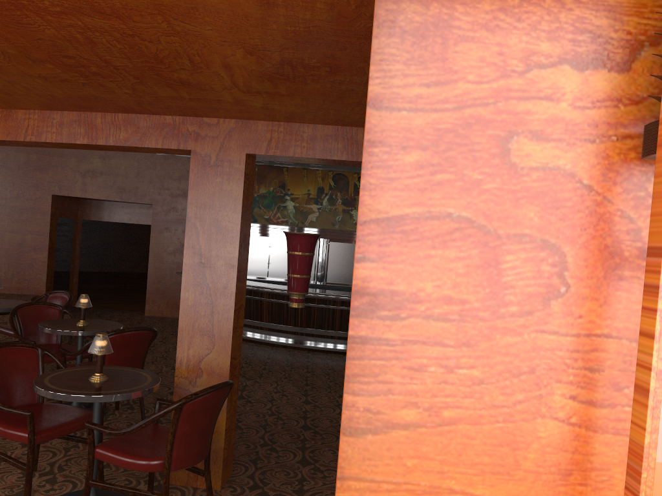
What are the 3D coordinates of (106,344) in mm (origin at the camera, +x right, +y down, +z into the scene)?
(-1205, 477, 3083)

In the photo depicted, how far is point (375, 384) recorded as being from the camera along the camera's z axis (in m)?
0.94

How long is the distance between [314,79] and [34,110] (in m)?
2.19

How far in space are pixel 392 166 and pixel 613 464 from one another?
61 cm

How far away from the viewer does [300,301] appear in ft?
18.9

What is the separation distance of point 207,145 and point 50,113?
108 centimetres

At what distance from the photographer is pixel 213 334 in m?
3.47

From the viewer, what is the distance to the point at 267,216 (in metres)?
12.9

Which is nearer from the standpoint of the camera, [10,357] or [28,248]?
[10,357]

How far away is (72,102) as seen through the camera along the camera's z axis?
3316 millimetres

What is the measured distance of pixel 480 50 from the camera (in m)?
0.92

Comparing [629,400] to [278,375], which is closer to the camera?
[629,400]

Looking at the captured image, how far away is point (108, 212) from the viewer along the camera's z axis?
42.6 ft

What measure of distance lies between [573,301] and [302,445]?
3.73m

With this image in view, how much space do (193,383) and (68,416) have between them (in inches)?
27.9

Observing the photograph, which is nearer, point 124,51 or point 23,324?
point 124,51

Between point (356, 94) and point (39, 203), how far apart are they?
1073cm

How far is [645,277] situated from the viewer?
2.78 ft

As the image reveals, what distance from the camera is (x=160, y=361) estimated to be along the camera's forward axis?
8381mm

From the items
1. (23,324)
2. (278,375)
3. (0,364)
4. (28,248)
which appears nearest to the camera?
(0,364)

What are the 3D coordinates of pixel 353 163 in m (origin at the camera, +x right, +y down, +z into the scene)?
(0.14, -0.56, 3.48)

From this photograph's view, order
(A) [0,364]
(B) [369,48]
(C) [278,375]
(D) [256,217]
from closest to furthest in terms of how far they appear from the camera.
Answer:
(B) [369,48] → (A) [0,364] → (C) [278,375] → (D) [256,217]

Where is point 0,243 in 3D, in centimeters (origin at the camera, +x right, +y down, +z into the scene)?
(-657, -25, 1139)
